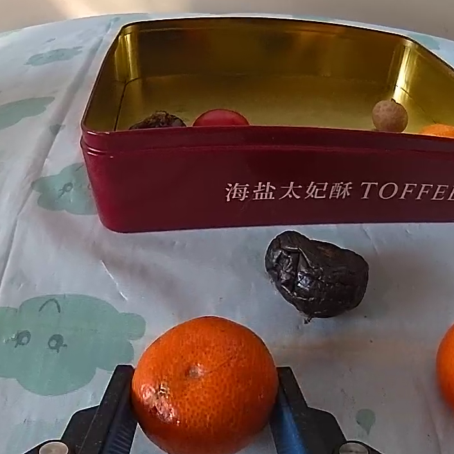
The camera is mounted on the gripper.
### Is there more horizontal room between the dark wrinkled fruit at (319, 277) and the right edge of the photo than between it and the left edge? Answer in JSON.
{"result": "no"}

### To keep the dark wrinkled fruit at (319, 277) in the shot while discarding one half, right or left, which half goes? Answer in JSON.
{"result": "left"}

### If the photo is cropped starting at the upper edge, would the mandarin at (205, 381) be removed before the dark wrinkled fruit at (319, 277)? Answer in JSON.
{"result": "no"}

